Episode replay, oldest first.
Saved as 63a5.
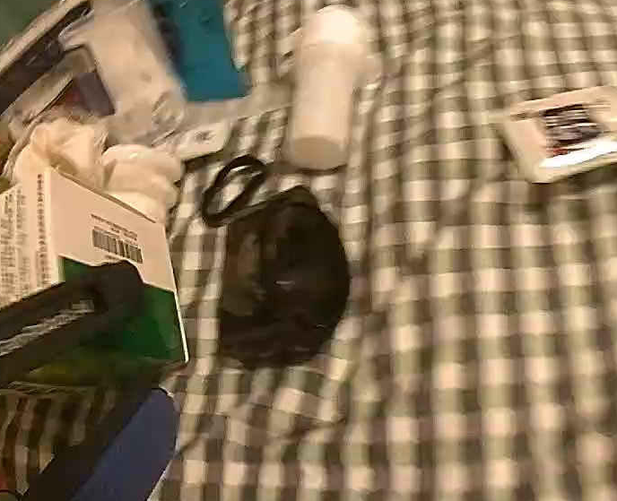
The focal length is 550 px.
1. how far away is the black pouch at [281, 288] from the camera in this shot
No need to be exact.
about 9 in
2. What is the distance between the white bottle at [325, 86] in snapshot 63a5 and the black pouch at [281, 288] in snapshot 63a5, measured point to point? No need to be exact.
about 5 in
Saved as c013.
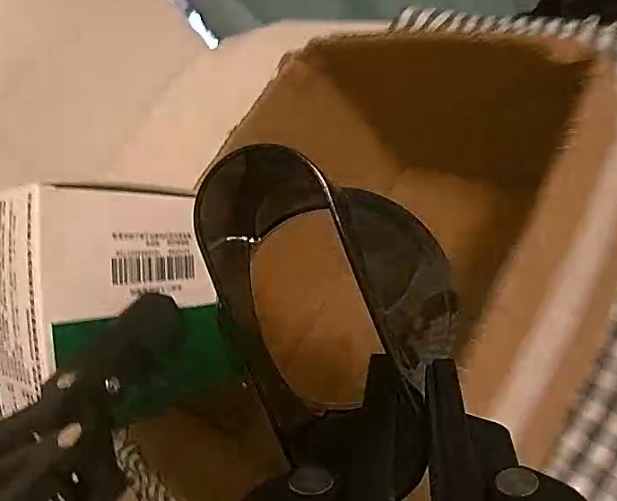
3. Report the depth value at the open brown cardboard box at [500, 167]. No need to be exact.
about 14 in
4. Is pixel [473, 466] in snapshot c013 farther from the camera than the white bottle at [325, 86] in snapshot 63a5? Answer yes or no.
no
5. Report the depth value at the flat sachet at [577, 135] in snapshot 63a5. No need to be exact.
about 9 in
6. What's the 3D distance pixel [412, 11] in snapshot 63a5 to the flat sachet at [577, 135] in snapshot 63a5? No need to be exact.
about 6 in
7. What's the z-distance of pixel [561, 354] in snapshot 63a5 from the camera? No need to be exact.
about 8 in
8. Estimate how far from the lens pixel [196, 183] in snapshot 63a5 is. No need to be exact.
about 13 in
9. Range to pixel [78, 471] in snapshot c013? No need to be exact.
about 5 in
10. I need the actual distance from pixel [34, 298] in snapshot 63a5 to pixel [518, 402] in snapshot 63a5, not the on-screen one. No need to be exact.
about 7 in
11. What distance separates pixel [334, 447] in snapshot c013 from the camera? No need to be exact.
about 4 in
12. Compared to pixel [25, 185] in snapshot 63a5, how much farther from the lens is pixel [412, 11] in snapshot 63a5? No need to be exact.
about 5 in
